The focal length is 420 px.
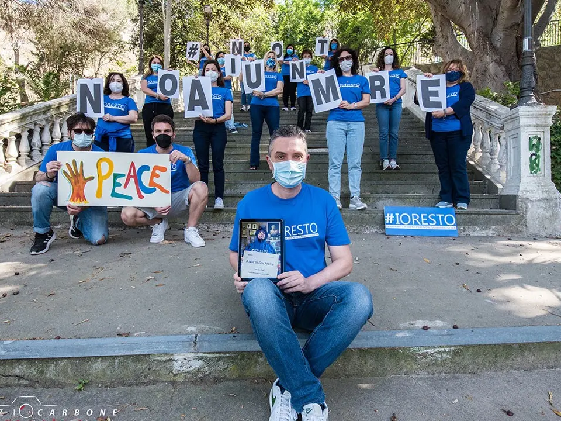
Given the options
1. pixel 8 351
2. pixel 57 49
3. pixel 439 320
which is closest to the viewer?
pixel 8 351

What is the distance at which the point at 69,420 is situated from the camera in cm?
195

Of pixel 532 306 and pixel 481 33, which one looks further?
pixel 481 33

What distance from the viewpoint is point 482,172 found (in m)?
7.15

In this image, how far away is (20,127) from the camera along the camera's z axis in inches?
282

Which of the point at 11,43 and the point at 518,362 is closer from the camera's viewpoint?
the point at 518,362

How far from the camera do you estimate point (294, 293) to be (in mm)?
2352

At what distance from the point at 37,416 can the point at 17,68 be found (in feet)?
51.9

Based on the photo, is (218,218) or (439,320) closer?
(439,320)

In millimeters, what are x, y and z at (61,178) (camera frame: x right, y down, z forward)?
(-2361, -343, 4360)

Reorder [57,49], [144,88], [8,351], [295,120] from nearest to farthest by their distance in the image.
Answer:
[8,351] < [144,88] < [295,120] < [57,49]

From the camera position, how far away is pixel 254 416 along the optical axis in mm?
2025

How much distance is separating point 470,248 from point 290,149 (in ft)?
10.5

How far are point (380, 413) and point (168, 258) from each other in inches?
105

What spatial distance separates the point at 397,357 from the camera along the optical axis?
2416mm

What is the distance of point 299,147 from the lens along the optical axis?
245 centimetres

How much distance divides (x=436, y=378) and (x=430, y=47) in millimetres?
25989

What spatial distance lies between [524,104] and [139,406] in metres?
6.08

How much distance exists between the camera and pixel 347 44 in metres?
29.1

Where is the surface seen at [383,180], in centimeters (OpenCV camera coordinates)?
(173, -51, 714)

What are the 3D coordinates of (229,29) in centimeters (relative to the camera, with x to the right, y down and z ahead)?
(-286, -1006, 2306)

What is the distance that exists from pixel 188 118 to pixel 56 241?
20.9ft

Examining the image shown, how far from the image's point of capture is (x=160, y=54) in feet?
79.2
